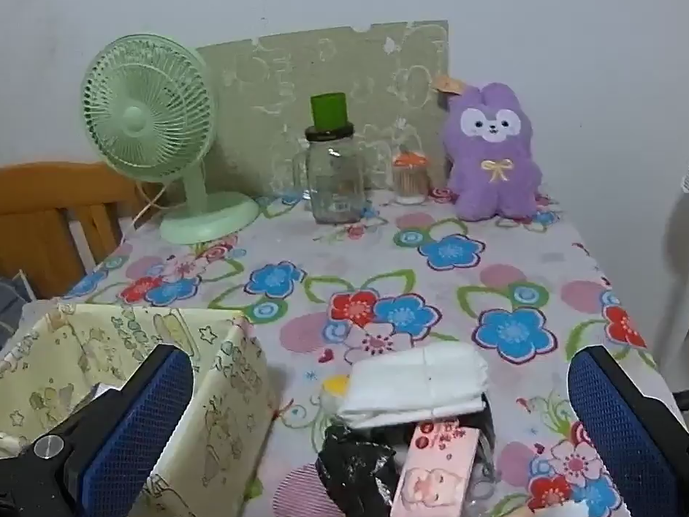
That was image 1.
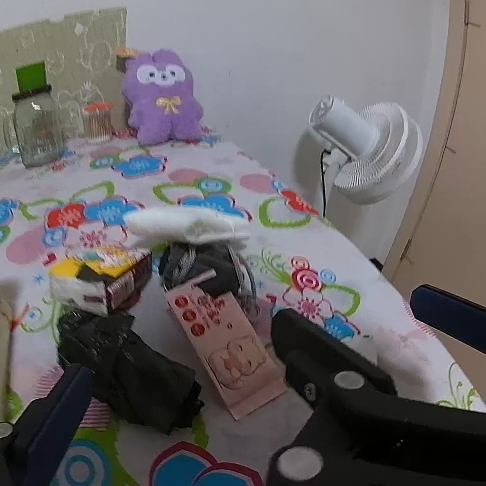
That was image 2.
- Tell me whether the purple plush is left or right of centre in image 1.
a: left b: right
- b: right
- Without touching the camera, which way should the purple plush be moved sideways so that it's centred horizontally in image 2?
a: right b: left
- a: right
